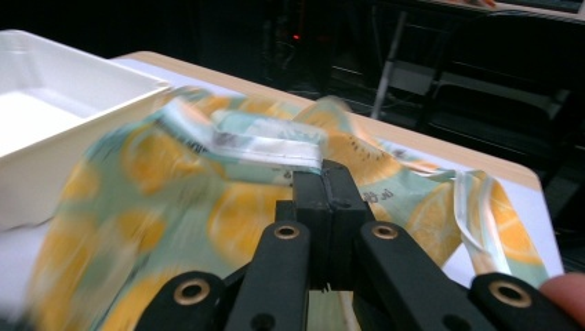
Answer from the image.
(1) Depth-wise, which is further back, the tray located at (x=68, y=83) or point (x=355, y=215)?
Solution: The tray located at (x=68, y=83).
(2) Depth-wise, which is further back, point (x=318, y=280) or point (x=369, y=51)?
Solution: Point (x=369, y=51).
(3) Depth-wise, which is further back, point (x=76, y=66) or point (x=507, y=33)?
Solution: Point (x=507, y=33).
(4) Depth-wise, which is further back, point (x=566, y=229) or point (x=464, y=142)?
Solution: Point (x=566, y=229).
(5) Estimate, in the real 3D scene, the distance from point (x=318, y=280) to the tray located at (x=68, y=83). Give it in m.
Solution: About 0.479 m.
